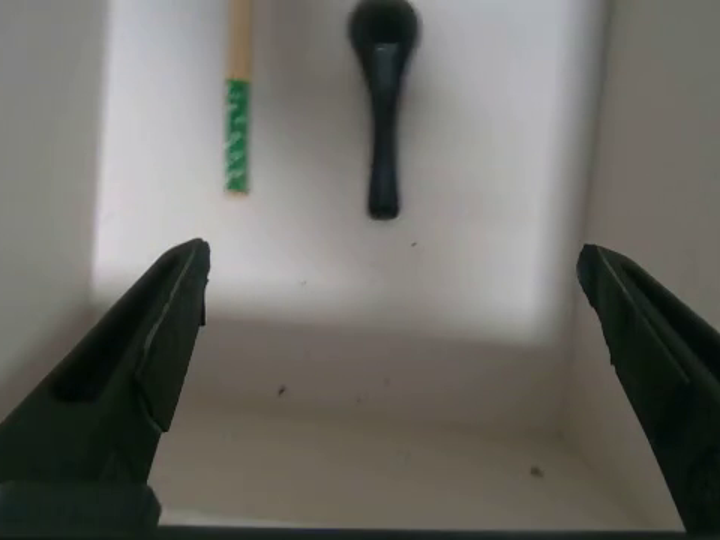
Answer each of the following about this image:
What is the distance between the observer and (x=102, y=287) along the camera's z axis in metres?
0.334

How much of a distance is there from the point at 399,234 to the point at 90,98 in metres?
0.218

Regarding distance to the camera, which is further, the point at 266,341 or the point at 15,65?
the point at 266,341

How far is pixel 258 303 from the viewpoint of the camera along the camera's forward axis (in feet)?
1.095

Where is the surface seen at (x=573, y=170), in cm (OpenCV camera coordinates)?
(13.8, -6.4, 31.5)

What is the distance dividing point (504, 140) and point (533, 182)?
0.033m

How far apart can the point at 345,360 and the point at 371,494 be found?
102 mm

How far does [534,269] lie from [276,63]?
0.220 m

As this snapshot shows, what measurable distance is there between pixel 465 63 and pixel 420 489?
0.260m

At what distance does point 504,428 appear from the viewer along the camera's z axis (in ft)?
1.072

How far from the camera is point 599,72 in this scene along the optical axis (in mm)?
299

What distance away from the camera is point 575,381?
1.015 feet

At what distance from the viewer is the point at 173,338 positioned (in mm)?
107

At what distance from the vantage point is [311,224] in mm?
331

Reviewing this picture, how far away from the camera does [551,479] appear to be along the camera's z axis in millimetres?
269

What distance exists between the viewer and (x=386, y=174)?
12.62 inches

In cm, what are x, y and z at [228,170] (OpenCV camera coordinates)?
(-8.8, -6.7, 32.9)

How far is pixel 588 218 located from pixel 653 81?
87mm

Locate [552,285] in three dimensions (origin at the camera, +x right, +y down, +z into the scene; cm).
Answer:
(12.7, 1.0, 32.2)
